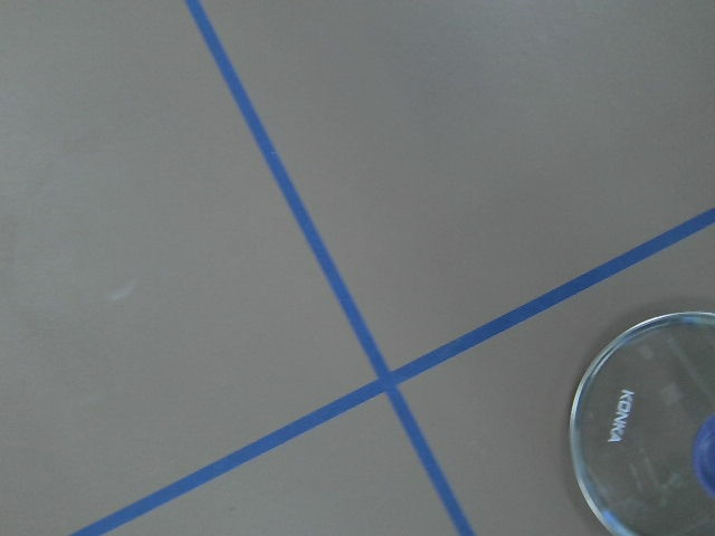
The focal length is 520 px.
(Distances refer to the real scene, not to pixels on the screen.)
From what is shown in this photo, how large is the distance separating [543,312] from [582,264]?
0.045 metres

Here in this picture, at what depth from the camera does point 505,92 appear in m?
0.380

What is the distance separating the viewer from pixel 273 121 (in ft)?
1.256

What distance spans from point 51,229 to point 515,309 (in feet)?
1.124

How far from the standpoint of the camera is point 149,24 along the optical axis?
1.279 ft

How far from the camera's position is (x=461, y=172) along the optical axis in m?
0.377

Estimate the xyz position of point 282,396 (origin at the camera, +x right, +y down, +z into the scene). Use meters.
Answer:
(-0.054, 0.090, 0.369)

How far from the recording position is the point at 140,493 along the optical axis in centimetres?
36.7

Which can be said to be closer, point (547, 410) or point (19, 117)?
point (547, 410)

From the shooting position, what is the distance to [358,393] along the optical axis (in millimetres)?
368

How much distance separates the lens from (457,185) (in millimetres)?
376

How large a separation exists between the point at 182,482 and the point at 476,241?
0.270 meters

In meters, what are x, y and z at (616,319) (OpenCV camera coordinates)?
(0.183, 0.035, 0.367)

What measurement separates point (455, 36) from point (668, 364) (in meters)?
0.281

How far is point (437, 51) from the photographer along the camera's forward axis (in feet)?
1.258

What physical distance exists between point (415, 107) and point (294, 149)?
3.69 inches

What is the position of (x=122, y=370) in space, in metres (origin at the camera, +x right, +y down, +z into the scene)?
(-0.169, 0.072, 0.373)

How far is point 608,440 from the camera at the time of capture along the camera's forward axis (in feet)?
1.183

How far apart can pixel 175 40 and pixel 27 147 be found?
137mm
